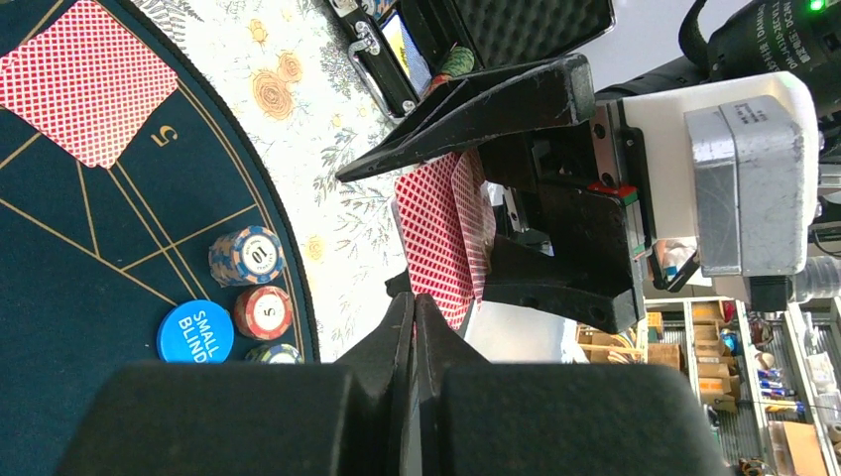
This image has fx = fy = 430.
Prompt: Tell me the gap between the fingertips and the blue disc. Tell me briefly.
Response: 203 millimetres, roughly.

